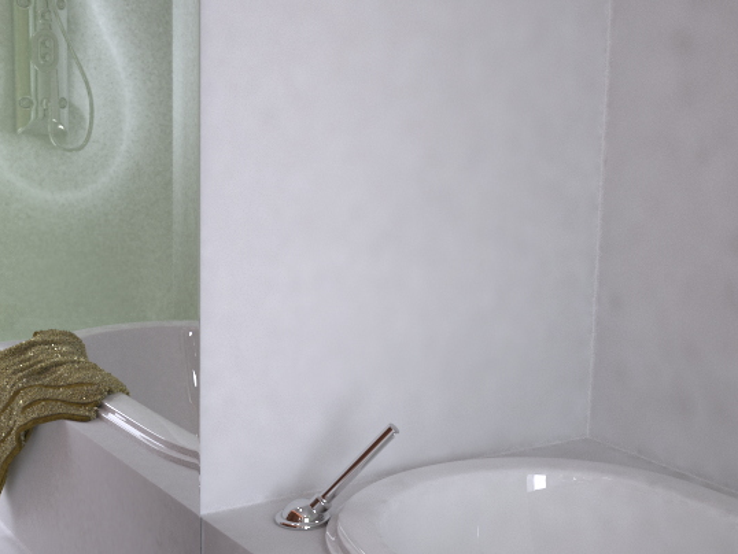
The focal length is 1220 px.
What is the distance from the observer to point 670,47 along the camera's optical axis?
2677 mm

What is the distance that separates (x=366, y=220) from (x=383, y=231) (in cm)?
5

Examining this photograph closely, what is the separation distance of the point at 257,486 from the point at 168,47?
2.94 ft

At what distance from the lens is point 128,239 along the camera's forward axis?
2242 mm

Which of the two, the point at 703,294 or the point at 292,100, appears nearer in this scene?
the point at 292,100

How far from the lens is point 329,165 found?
8.11 feet

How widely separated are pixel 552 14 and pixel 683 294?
0.70 metres

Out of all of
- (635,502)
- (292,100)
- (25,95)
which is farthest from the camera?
(635,502)

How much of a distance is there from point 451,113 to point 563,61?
1.10 feet

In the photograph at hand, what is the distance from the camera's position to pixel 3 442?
2172 millimetres

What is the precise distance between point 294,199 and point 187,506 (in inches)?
25.1

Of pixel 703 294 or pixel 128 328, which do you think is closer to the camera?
pixel 128 328

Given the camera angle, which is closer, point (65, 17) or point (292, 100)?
point (65, 17)

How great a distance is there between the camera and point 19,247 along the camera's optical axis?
7.01 ft

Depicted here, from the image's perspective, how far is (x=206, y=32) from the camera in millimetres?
2285

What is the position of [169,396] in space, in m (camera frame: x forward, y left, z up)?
(2.33, 0.38, -0.23)

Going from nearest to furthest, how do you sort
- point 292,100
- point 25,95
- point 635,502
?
point 25,95 → point 292,100 → point 635,502

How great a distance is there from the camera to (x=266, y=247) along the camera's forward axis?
2.42m

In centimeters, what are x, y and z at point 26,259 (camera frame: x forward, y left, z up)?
(215, 59, 3)

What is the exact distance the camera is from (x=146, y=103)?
222cm

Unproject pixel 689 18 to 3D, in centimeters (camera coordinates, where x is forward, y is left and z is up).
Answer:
(262, -70, 57)

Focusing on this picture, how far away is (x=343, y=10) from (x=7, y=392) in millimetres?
976

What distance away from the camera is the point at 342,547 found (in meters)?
2.21
